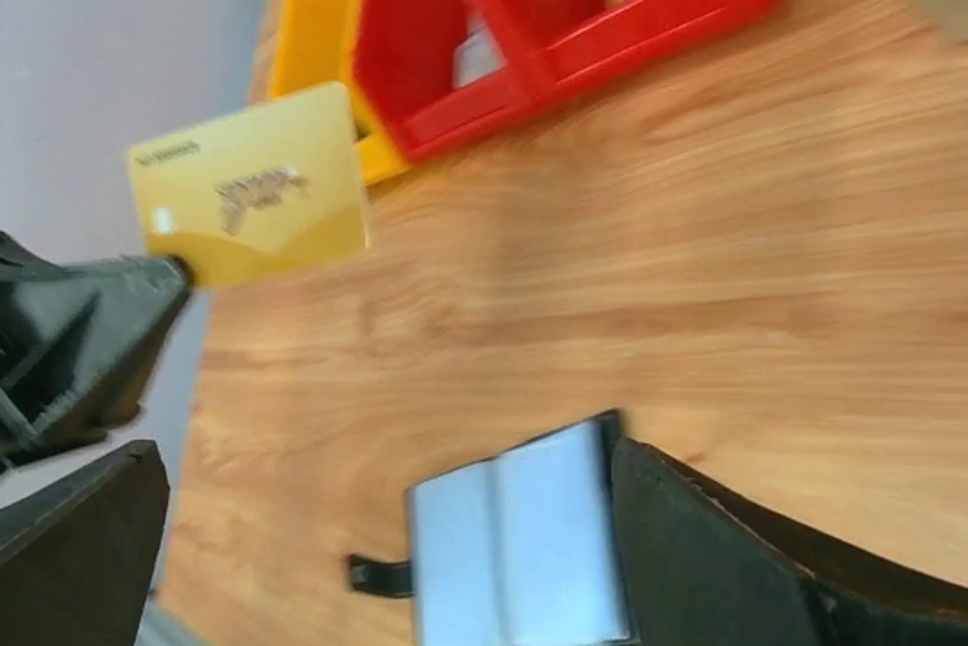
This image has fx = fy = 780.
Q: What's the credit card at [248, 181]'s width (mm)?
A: 52 mm
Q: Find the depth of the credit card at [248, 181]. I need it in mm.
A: 250 mm
